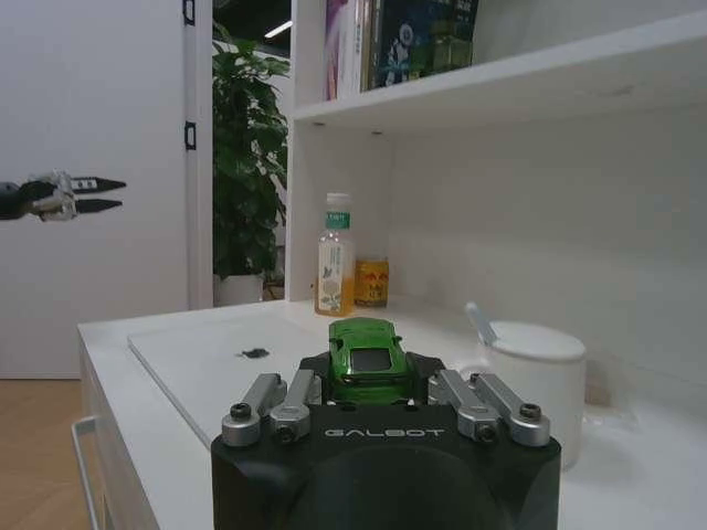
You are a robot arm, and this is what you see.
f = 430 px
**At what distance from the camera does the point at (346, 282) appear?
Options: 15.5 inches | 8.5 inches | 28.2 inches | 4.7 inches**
28.2 inches

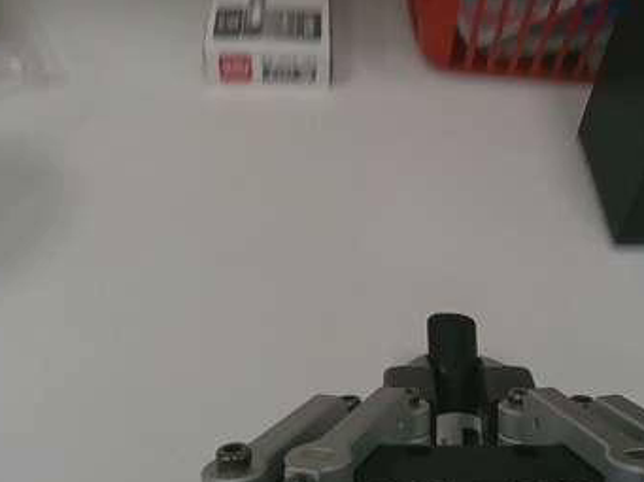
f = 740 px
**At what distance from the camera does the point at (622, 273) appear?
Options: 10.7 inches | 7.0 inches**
10.7 inches

